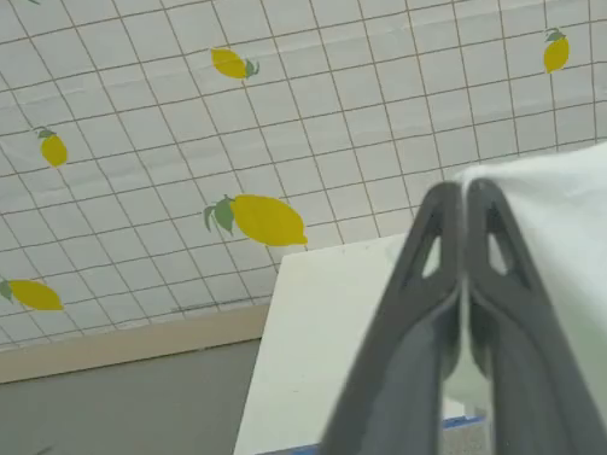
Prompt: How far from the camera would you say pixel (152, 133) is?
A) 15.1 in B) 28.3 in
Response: B) 28.3 in

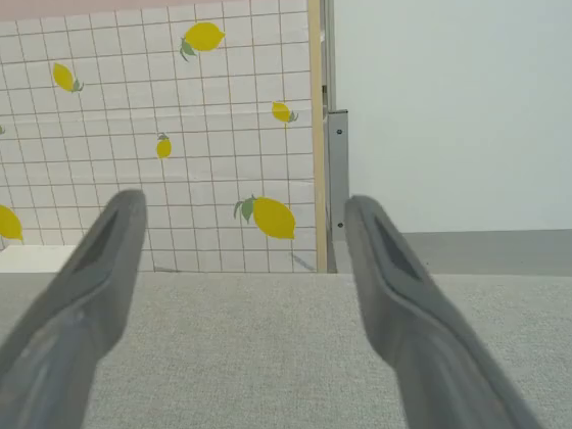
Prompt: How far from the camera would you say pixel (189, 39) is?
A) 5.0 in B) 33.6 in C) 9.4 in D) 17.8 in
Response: B) 33.6 in

